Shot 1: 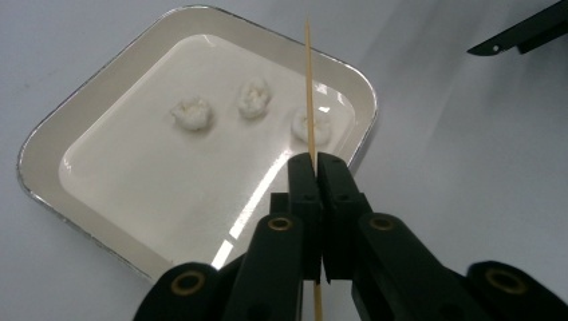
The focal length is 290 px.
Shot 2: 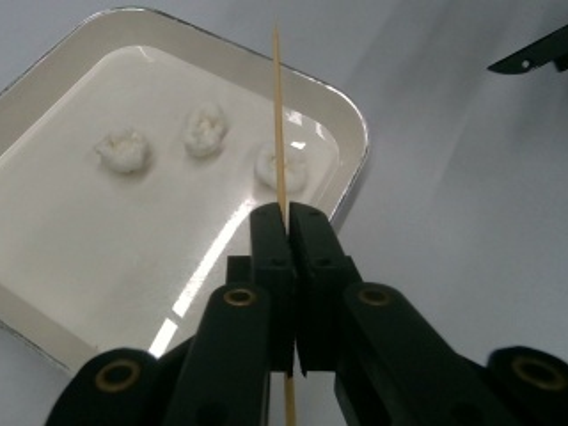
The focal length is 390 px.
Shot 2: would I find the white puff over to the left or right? left
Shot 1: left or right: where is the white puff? left
